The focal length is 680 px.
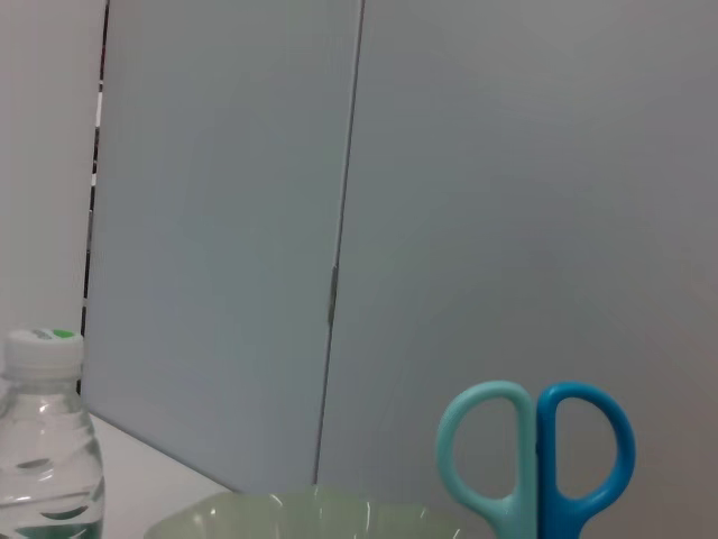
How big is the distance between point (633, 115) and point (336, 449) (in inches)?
12.27

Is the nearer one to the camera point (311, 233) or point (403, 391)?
point (403, 391)

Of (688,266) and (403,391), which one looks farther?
(403,391)

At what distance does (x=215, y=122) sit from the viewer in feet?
2.050

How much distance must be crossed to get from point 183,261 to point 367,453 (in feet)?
0.919

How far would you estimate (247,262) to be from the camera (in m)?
0.592

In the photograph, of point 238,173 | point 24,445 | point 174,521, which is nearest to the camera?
point 24,445

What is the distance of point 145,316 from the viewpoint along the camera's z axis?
0.704 meters

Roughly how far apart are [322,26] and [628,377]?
346mm

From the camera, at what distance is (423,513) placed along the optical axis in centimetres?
44.8

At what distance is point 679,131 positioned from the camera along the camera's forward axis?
35.6 centimetres

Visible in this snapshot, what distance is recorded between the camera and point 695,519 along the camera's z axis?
0.347 meters

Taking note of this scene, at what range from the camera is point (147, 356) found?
0.700 meters

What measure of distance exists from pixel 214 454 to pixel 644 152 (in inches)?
17.50

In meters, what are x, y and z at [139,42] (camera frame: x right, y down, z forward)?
(-0.238, -0.240, 0.719)

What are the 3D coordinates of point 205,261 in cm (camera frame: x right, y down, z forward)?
(-15.0, -1.0, 63.4)

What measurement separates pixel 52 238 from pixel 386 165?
453 millimetres

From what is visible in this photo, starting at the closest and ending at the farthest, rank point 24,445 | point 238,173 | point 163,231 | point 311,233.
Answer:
point 24,445, point 311,233, point 238,173, point 163,231

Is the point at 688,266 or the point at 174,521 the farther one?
the point at 174,521

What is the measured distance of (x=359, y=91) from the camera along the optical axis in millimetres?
506

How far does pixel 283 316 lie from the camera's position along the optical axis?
55.9 centimetres

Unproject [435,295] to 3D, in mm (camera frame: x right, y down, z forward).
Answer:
(47, 16, 457)

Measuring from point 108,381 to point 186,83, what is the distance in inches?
13.21
